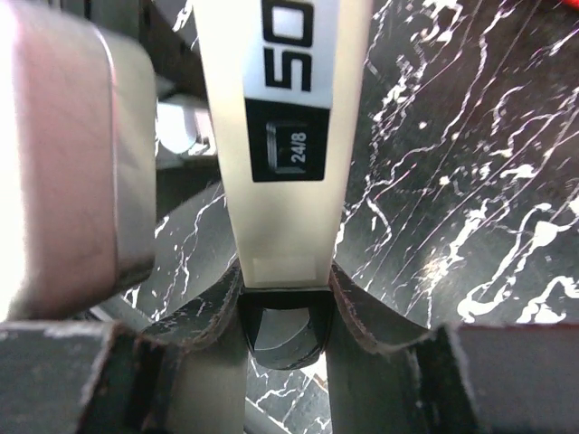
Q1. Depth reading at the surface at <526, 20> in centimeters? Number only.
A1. 26.8

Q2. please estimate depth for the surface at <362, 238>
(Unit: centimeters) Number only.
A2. 30.1

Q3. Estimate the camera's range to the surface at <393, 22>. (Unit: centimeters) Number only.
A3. 29.9

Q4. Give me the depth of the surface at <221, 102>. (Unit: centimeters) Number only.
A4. 6.8

